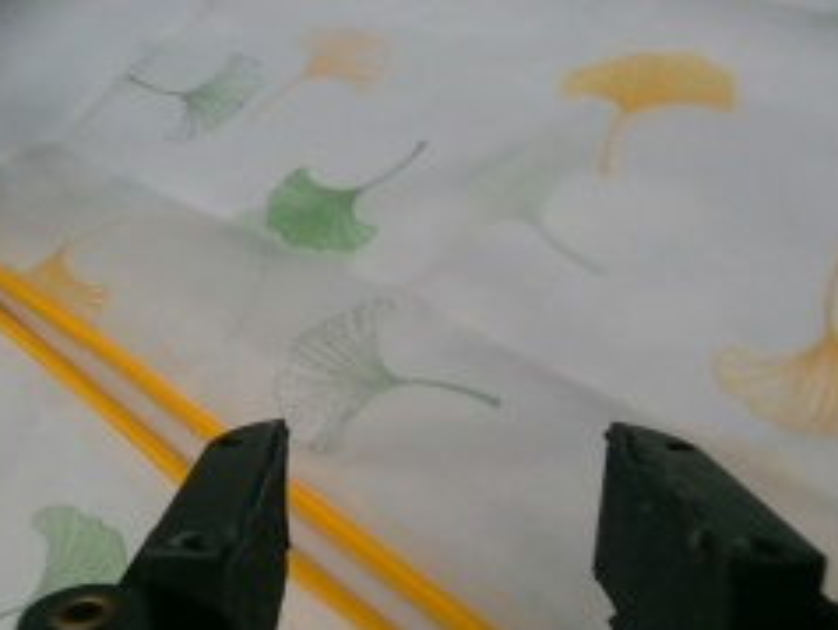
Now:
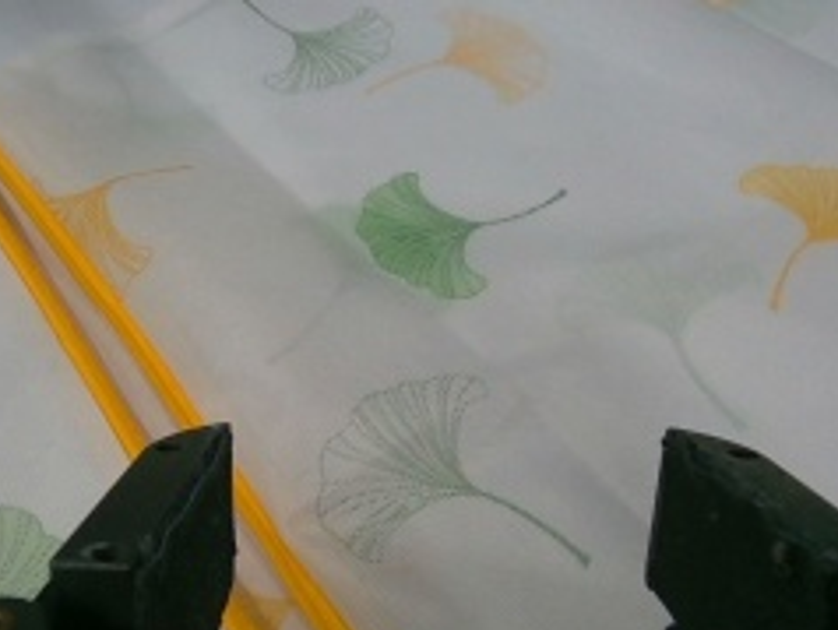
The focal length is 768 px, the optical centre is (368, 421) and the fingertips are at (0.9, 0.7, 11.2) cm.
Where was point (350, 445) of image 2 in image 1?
[295, 377]
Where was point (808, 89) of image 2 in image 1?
[598, 0]
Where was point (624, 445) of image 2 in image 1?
[509, 312]
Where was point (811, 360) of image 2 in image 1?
[644, 204]
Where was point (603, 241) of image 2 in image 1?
[462, 169]
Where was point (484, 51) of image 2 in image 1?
[335, 57]
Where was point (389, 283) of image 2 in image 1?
[300, 254]
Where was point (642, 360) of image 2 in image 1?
[511, 247]
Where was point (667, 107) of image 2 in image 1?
[490, 51]
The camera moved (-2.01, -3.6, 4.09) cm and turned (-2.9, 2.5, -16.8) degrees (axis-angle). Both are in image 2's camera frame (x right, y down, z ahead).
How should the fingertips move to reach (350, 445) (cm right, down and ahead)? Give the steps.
Match in image 1: (295, 377)
Lens distortion: small
Corrected for the turn = (295, 377) rotated by (2.9, -2.5, 16.8) degrees = (283, 314)
Shift in y = 314 − 445 = -131 px
Pixels from centre = 314 − 421 = -107 px
Depth = (focal length × move down − pixels from centre × move ahead) / shift = (768 × (-3.6) − (-107) × 4.09) / (-131) = (-2764.8 − (-437.63)) / (-131) = -2327.17 / (-131) = 17.8 cm
Right of the camera = (x − centre x) × depth / focal length = (350 − 368) × 17.8 / 768 = -0.4 cm
Down from the camera = (y − centre y) × depth / focal length = (445 − 421) × 17.8 / 768 = 0.6 cm
From the fingertips = (right, down, depth) − fingertips = (-0.4, 0.6, 17.8) − (0.9, 0.7, 11.2) = (-1.3, -0.1, 6.6) cm
Between the fingers? no
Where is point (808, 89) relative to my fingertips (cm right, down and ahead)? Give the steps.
Match in image 1: (598, 0)
Lens distortion: small
Corrected for the turn = (598, 0) rotated by (2.9, -2.5, 16.8) degrees = (686, 37)
Shift in x = 686 − 808 = -122 px
Pixels from centre = 686 − 368 = 318 px
Depth = (focal length × move right − pixels from centre × move ahead) / shift = (768 × (-2.01) − 318 × 4.09) / (-122) = (-1543.68 − 1300.62) / (-122) = -2844.3 / (-122) = 23.3 cm
Right of the camera ≈ 13.5 cm
Down from the camera ≈ -10.2 cm
From the fingertips = (right, down, depth) − fingertips = (13.5, -10.2, 23.3) − (0.9, 0.7, 11.2) = (12.6, -10.9, 12.1) cm
Between the fingers? no
